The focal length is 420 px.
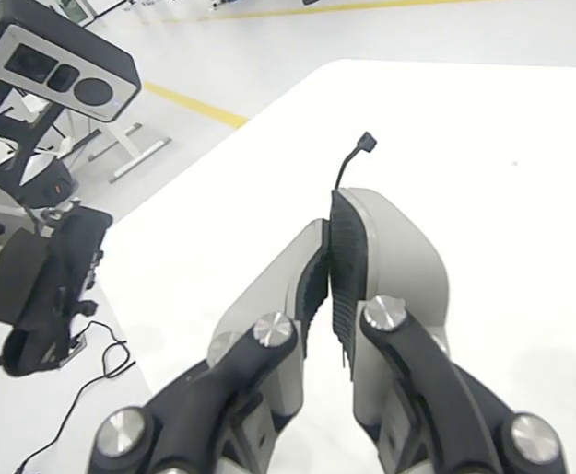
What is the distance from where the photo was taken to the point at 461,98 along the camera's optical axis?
522 millimetres

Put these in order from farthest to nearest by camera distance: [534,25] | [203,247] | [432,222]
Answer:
1. [534,25]
2. [203,247]
3. [432,222]

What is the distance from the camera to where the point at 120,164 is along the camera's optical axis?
2.974 meters

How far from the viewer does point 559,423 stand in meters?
0.244

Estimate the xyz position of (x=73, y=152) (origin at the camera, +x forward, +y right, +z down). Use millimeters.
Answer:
(3393, -1672, -686)

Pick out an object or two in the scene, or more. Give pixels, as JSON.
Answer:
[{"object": "thin black zip tie", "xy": [347, 161]}]

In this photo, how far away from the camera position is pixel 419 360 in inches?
2.98

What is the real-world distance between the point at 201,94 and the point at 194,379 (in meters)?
3.448

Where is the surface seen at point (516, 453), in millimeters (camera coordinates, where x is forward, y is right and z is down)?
(65, 37, 35)

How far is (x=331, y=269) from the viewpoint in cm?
12.0

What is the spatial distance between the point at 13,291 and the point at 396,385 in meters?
0.133

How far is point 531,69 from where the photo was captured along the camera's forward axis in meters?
0.491

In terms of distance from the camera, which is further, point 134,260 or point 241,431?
point 134,260

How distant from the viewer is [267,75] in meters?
2.924

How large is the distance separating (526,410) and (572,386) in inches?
1.31

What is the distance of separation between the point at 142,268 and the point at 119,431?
54.5 centimetres

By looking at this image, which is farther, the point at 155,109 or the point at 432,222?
the point at 155,109

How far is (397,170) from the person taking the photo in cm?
48.4
